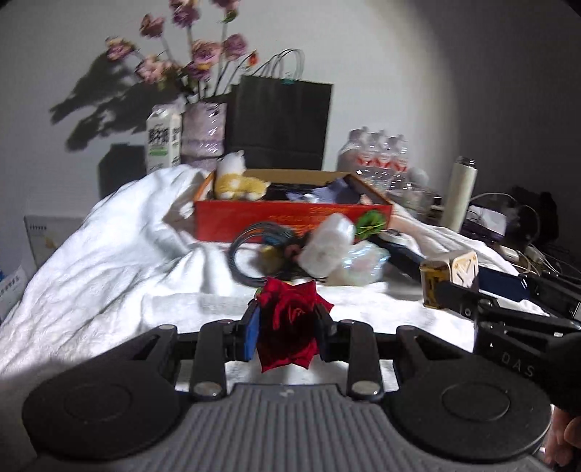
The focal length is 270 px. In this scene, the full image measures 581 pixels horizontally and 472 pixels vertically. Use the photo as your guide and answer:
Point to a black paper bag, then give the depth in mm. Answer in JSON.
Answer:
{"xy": [280, 123], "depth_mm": 674}

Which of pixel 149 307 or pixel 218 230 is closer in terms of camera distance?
pixel 149 307

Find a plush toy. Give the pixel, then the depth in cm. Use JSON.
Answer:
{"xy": [238, 182], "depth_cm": 53.0}

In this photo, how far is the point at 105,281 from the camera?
28.5 centimetres

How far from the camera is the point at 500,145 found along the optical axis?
813mm

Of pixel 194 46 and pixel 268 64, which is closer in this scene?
pixel 194 46

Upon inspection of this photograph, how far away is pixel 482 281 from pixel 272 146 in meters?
0.628

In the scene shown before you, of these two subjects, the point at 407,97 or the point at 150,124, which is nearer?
the point at 150,124

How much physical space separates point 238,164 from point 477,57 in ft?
3.257

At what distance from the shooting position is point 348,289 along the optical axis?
316mm

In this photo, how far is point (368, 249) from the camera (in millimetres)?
330

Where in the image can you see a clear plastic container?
(330, 247)

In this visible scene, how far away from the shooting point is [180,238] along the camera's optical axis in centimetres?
40.7

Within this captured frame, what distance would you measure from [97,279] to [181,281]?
0.123m

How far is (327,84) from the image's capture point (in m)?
0.625

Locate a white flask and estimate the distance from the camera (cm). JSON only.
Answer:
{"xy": [459, 192], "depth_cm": 60.5}

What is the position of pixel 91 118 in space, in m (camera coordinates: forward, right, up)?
(0.683, -0.681, 0.431)

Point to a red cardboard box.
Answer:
[291,222]

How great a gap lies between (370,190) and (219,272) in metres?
0.347

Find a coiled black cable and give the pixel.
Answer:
[254, 254]

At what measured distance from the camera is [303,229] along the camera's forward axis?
43.7 cm

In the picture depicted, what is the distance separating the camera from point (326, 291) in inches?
12.34

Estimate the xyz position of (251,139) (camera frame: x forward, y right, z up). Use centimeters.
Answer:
(68.2, -9.7, 27.3)
